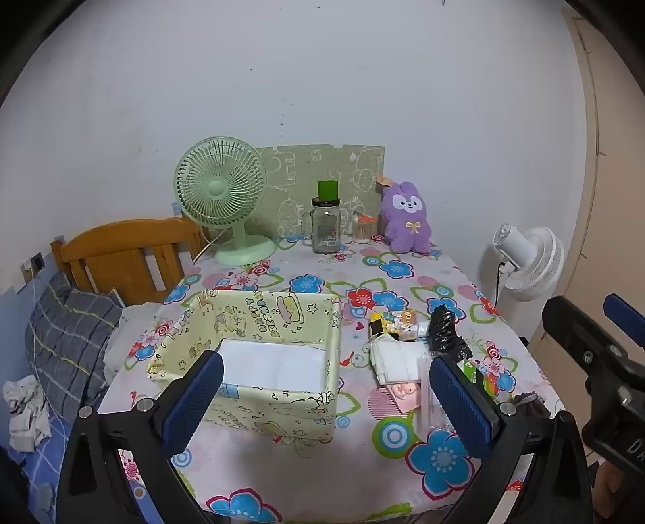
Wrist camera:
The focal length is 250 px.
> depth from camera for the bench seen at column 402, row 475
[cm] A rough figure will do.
approx. 19 cm
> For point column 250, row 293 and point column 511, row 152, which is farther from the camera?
point column 511, row 152
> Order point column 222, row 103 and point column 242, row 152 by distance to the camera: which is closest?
point column 242, row 152
